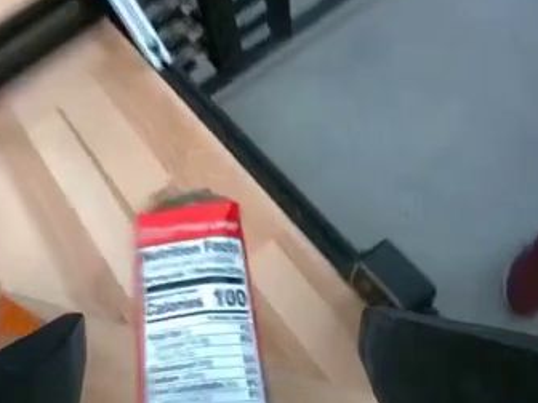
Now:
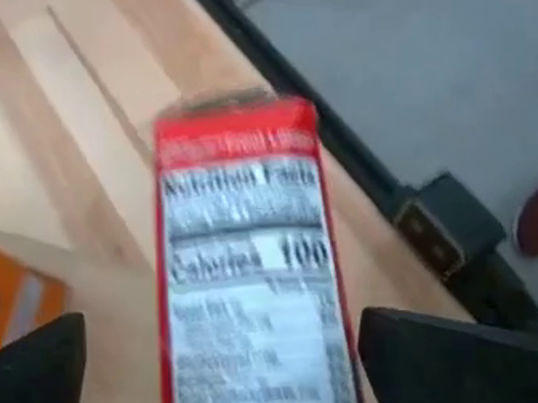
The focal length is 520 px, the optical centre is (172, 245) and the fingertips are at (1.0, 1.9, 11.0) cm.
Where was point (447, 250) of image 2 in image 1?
[389, 302]
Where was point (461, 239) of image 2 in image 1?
[399, 295]
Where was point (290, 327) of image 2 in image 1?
[221, 346]
